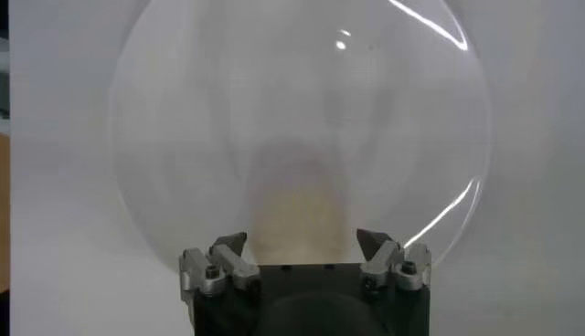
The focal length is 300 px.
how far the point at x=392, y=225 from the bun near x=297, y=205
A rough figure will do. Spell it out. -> Eighty-seven millimetres
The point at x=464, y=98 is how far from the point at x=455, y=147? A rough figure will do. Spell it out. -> Forty-four millimetres
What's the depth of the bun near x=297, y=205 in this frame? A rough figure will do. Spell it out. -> Two hundred sixty-five millimetres
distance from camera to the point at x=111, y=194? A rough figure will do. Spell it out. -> Two hundred sixty-two millimetres
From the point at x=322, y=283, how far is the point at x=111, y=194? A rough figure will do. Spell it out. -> Two hundred ten millimetres
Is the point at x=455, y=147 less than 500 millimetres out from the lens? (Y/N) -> Y
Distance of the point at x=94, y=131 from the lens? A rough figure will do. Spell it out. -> Two hundred sixty-three millimetres
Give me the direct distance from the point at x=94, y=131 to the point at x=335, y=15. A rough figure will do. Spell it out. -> Two hundred thirty-six millimetres
